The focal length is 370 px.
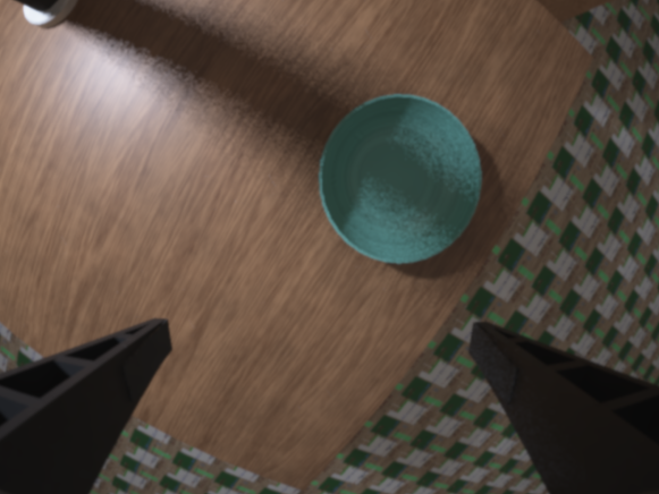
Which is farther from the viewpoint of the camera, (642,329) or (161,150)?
(642,329)

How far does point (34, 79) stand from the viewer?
0.34m

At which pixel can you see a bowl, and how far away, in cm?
[399, 178], 41.4 cm

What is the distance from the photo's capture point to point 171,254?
0.41 meters

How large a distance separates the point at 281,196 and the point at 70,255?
293 millimetres

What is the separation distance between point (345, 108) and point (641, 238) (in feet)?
6.60

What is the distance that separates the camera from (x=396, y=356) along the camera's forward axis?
472 mm

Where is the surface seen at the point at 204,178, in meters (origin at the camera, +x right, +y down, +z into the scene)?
(-0.142, -0.077, 0.398)

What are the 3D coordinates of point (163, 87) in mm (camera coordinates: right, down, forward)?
(-191, -182, 368)

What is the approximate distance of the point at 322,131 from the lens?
0.40m

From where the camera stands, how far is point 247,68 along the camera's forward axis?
37.3cm

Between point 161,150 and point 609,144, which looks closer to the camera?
point 161,150

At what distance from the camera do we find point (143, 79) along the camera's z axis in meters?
0.36

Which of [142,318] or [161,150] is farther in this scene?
[142,318]

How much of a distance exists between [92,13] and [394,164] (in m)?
0.43

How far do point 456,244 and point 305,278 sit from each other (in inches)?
7.52

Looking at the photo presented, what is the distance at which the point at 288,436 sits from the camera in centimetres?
48.9

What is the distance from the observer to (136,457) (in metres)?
1.52
